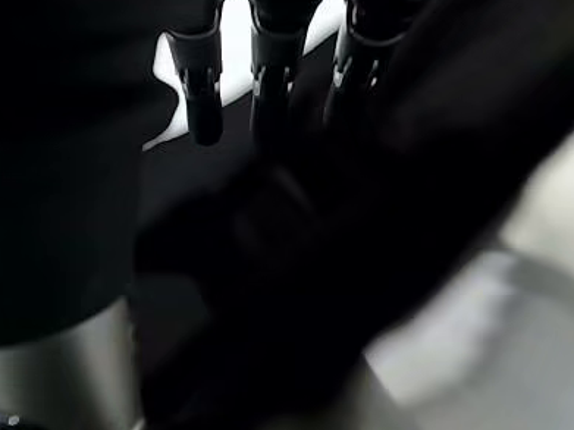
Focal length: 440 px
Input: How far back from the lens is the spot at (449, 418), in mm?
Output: 164
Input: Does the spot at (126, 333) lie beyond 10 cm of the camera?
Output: No
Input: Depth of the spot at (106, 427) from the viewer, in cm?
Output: 8.3
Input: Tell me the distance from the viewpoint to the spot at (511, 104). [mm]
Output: 190
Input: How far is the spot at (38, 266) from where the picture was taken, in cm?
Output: 6.1
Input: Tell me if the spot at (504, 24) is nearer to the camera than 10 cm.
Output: No
